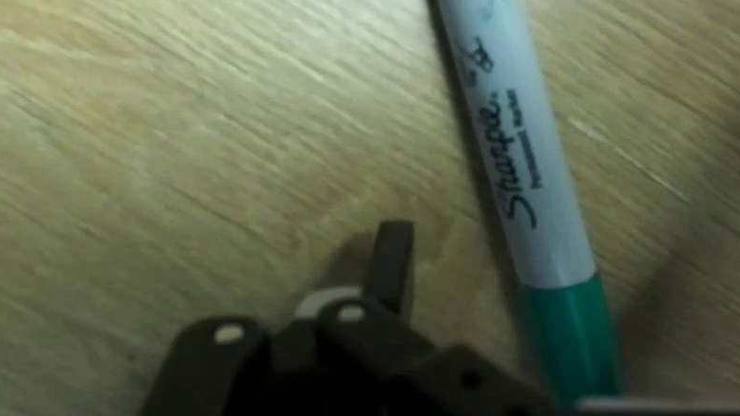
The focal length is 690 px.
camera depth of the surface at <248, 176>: 0.178m
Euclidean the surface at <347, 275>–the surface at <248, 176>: 0.036m
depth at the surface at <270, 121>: 0.174m
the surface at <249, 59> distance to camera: 0.170m
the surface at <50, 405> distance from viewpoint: 0.186m
